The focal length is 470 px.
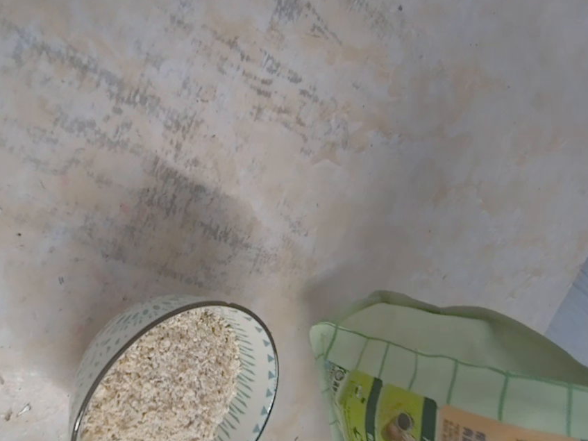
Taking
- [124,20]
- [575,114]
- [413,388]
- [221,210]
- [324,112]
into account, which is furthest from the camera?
[575,114]

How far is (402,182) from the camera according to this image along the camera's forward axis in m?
0.38

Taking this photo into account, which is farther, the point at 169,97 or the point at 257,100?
the point at 257,100

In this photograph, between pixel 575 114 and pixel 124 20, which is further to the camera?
pixel 575 114

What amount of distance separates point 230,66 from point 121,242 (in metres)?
0.10

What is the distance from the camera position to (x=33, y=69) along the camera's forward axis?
17.8 centimetres

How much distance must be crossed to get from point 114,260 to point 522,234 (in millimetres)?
440

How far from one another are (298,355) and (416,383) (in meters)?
0.12

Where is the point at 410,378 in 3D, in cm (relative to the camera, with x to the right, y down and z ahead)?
(5.4, 7.4, 25.2)

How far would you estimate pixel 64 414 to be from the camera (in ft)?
0.75

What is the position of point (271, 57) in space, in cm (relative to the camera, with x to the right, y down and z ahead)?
(-1.5, -8.1, 26.5)

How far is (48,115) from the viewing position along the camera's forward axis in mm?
187

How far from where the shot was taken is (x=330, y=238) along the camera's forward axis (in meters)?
0.34

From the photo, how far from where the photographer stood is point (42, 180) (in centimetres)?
19.1

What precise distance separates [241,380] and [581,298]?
587 mm

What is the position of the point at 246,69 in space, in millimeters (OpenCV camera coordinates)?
(-28, -73, 255)

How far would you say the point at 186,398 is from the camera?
8.90 inches

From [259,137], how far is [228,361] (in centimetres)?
11.9

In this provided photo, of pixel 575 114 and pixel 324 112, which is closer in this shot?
pixel 324 112

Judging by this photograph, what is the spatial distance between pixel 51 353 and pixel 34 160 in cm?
9.5

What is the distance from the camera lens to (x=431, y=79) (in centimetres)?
36.6

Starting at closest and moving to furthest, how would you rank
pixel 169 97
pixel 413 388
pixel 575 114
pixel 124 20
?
pixel 124 20
pixel 169 97
pixel 413 388
pixel 575 114

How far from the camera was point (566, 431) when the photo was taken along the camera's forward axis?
20.7 centimetres
